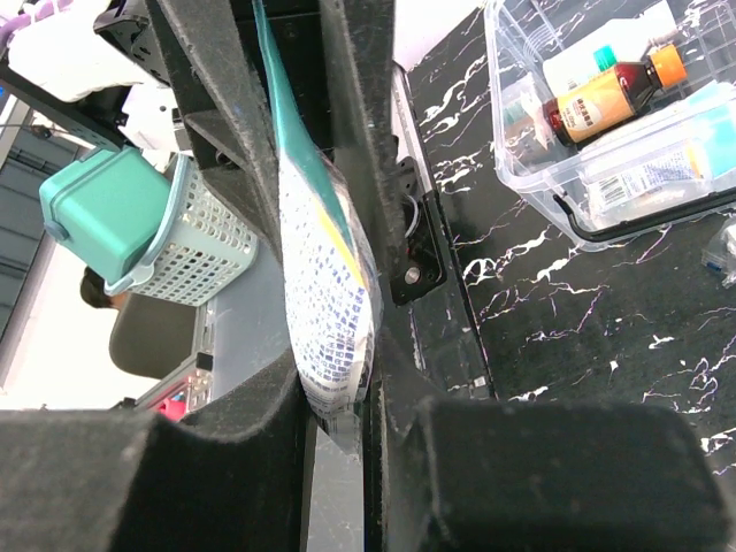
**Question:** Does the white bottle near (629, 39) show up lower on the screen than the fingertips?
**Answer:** no

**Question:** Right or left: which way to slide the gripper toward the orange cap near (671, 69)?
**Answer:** right

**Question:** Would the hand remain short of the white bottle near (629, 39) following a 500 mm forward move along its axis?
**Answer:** no

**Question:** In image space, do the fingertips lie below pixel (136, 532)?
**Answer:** no

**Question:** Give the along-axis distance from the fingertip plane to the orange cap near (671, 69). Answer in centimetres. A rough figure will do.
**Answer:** 25 cm

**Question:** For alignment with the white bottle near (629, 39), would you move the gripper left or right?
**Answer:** right

